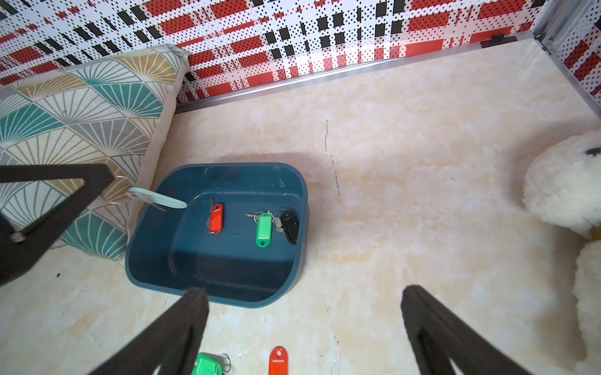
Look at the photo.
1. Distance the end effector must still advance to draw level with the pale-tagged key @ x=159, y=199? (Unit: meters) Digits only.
0.185
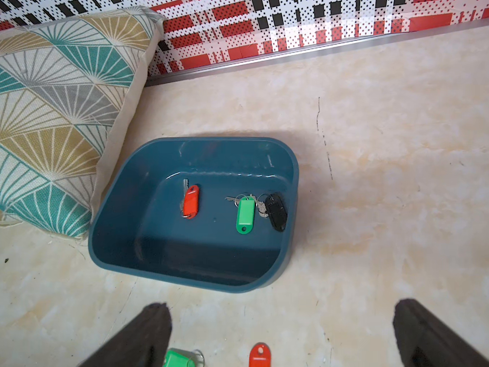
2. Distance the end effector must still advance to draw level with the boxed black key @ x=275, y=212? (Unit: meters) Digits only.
0.202
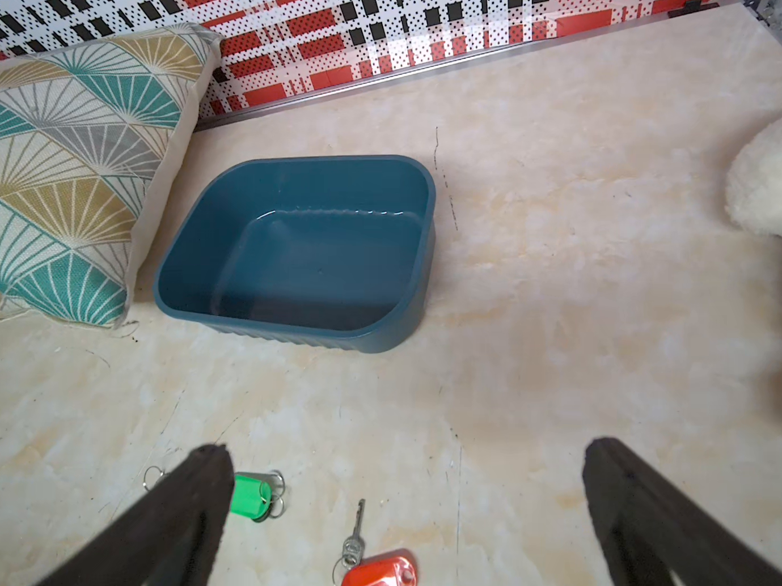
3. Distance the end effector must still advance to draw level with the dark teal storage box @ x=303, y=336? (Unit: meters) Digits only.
0.158
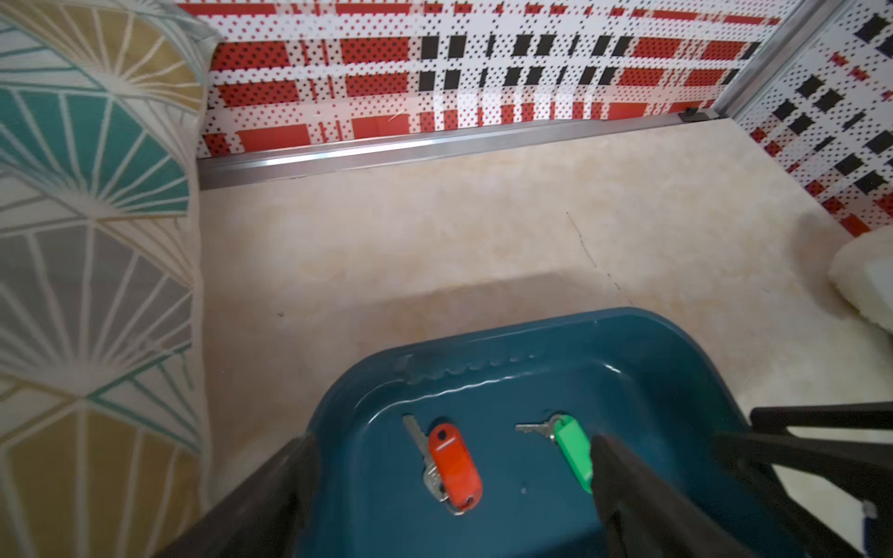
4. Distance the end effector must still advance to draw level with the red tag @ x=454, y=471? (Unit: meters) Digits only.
0.063
